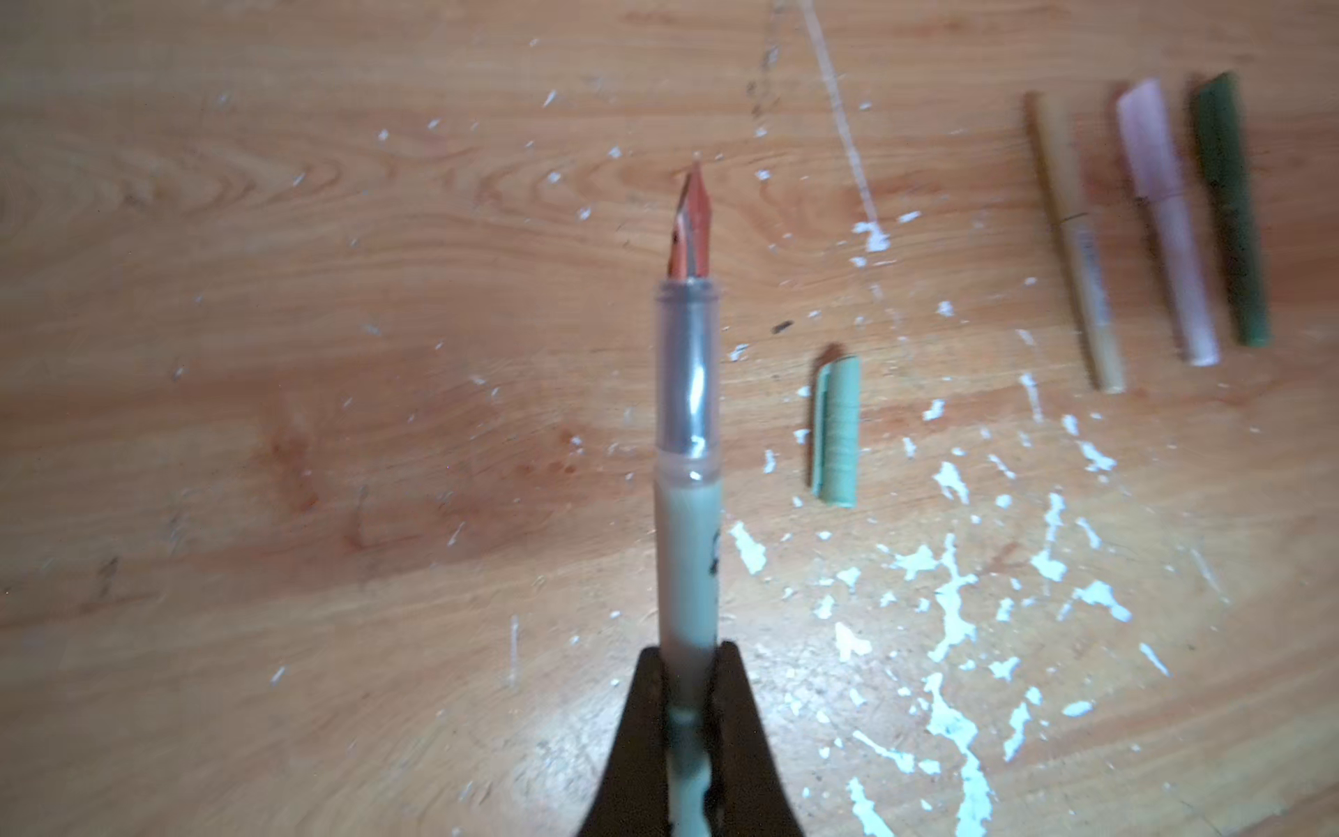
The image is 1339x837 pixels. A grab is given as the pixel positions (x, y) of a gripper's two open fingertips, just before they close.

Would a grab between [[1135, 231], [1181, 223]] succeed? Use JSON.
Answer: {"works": true}

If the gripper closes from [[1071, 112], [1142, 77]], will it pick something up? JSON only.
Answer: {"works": false, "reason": "slips"}

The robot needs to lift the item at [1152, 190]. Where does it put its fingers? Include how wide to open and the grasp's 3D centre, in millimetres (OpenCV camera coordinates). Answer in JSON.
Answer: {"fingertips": [[1106, 186], [1177, 151]], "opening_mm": 55, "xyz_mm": [240, -114, 244]}

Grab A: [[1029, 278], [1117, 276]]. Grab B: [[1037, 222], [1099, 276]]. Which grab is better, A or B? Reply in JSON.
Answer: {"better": "A", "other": "slips"}

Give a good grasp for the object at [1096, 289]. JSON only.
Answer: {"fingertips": [[1034, 254], [1101, 245]]}

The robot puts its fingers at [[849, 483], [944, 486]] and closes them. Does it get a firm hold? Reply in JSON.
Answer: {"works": false, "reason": "finger_hits_object"}

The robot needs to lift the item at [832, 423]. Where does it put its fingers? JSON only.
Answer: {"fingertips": [[822, 543], [842, 324]]}

